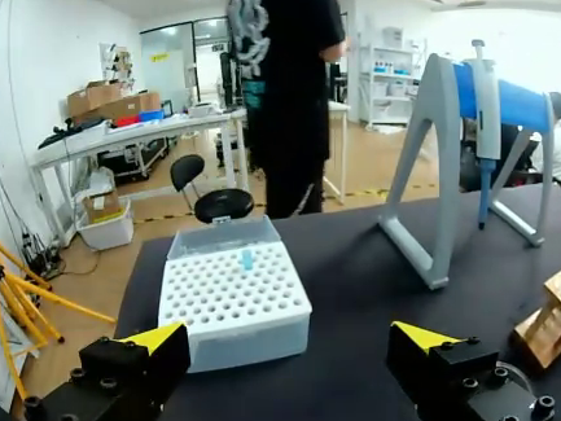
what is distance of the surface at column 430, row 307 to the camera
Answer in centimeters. 27.4 centimeters.
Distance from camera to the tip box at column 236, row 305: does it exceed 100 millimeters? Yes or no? Yes.
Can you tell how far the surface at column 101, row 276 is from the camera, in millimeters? 1445 millimeters.
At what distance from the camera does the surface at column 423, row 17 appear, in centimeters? 366.5 centimeters.
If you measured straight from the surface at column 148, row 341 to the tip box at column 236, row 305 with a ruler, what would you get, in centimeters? 14.2 centimeters.
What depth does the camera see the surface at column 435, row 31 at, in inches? 149.1 inches.
